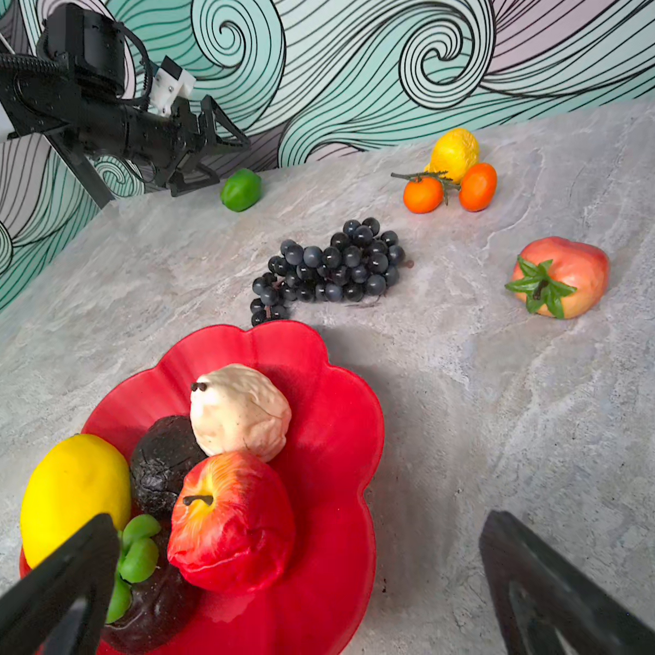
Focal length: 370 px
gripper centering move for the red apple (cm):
left 3, down 9
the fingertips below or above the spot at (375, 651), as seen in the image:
above
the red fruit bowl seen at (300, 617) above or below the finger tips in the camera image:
below
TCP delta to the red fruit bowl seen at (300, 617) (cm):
right 0, down 12, forward 4
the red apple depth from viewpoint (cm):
19
